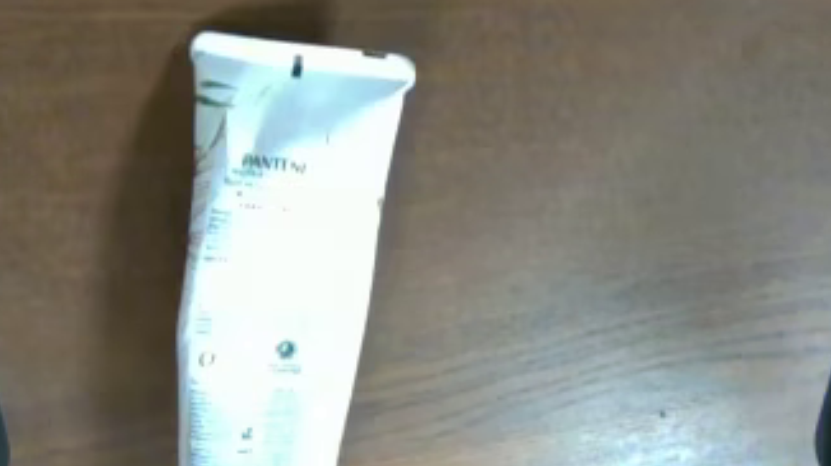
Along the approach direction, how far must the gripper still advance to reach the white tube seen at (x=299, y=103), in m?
0.172
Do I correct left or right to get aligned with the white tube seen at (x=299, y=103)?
left
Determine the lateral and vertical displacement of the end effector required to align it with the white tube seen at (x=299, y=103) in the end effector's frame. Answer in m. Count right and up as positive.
(-0.037, -0.041)
